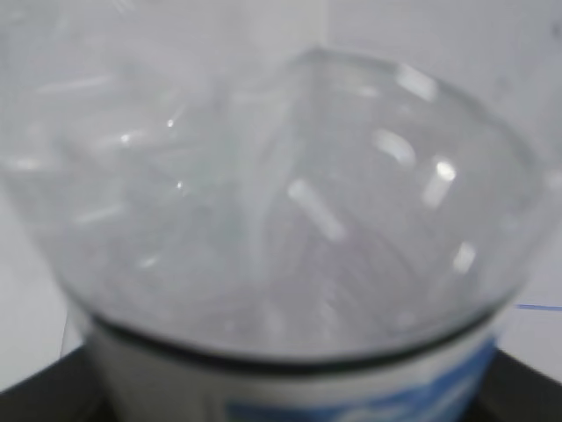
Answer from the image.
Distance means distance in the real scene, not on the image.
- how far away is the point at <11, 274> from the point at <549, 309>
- 47.5 cm.
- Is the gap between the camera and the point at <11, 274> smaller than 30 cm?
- Nope.
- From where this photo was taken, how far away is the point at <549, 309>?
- 34.3 cm.
